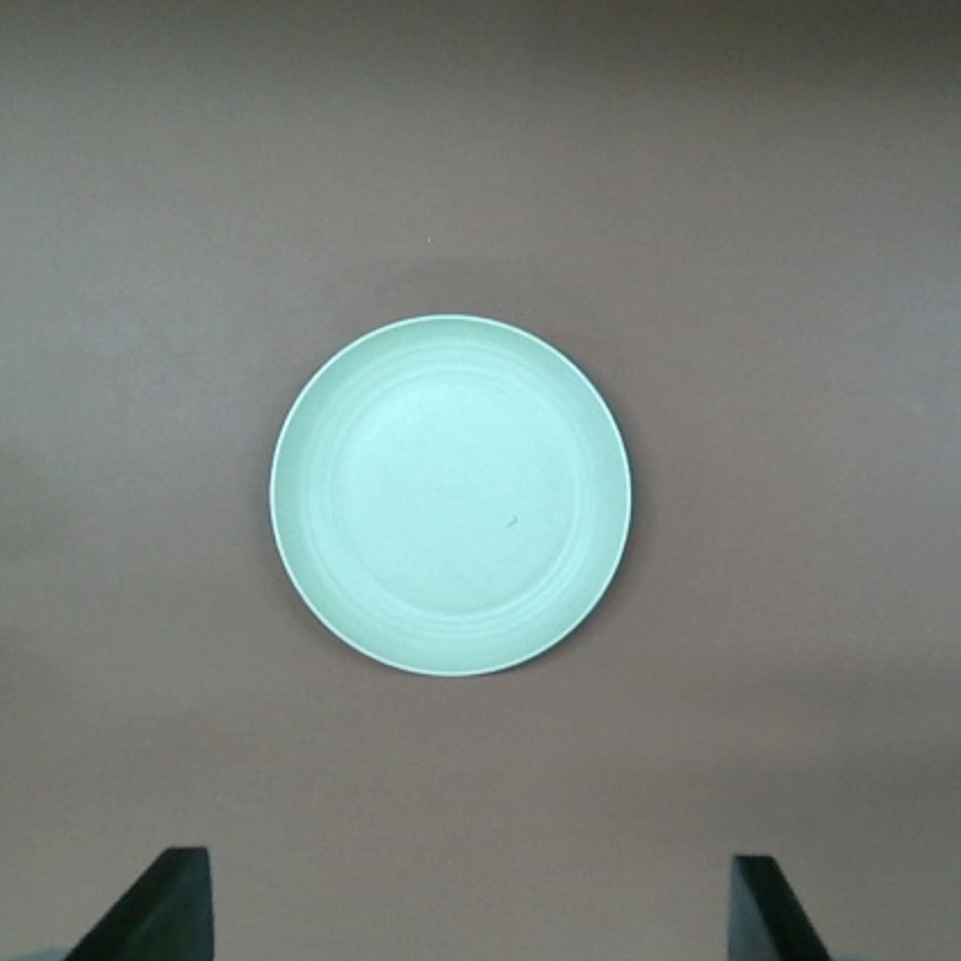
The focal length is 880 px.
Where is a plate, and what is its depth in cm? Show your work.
Pixel: (452, 488)
Endpoints: (449, 315), (449, 675)
Apparent size = 675 - 315 = 360 px
Actual size ≈ 22.8 cm
Depth = focal length × actual size / apparent size = 880 × 22.8 / 360 = 55.7 cm
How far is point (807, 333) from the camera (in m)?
0.562
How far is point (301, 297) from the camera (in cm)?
56.6
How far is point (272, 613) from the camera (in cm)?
57.7
